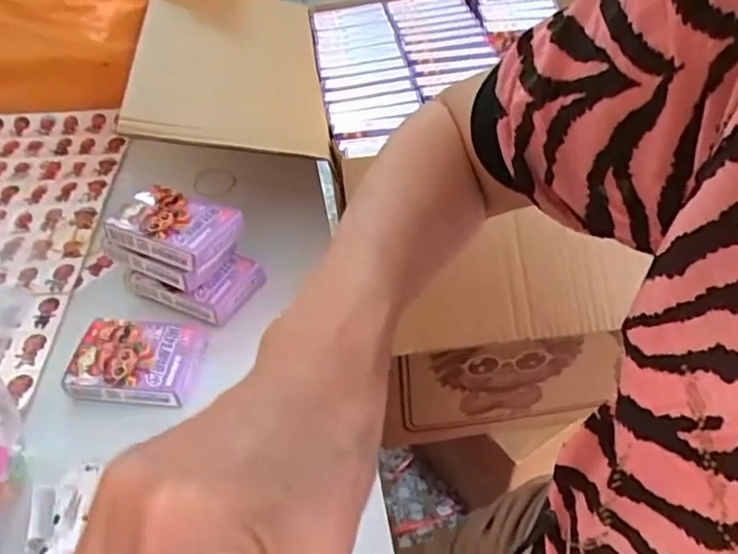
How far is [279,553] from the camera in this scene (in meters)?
0.17

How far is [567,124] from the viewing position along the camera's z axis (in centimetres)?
28.3

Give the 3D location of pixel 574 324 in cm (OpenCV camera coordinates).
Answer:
(16.8, 3.9, 52.5)

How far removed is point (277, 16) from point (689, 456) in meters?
0.73

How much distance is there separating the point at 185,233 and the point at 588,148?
13.28 inches

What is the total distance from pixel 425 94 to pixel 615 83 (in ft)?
1.35

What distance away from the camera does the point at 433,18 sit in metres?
0.79

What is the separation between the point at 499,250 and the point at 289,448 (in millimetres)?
302

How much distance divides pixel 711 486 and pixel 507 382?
0.60 meters

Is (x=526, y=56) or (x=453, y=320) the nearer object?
(x=526, y=56)

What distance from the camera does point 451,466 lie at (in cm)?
107.9

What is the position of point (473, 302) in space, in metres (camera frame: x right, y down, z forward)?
(0.079, 0.019, 0.485)

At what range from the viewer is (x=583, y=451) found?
0.38m

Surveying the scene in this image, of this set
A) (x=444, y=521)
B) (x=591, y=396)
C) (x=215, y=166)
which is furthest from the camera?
(x=444, y=521)

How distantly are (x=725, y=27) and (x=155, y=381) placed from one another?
1.360 ft

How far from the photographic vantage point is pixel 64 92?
0.76 m

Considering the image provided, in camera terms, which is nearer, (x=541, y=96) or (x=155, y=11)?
(x=541, y=96)

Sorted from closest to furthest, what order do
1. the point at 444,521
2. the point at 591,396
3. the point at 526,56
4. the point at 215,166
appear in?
1. the point at 526,56
2. the point at 215,166
3. the point at 591,396
4. the point at 444,521

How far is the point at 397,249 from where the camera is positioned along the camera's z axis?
267mm

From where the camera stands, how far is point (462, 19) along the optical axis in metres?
0.79

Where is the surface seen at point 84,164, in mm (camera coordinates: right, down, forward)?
(-307, -121, 695)

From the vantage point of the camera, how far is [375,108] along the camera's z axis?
63.8 cm

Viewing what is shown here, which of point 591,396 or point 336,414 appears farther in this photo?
point 591,396
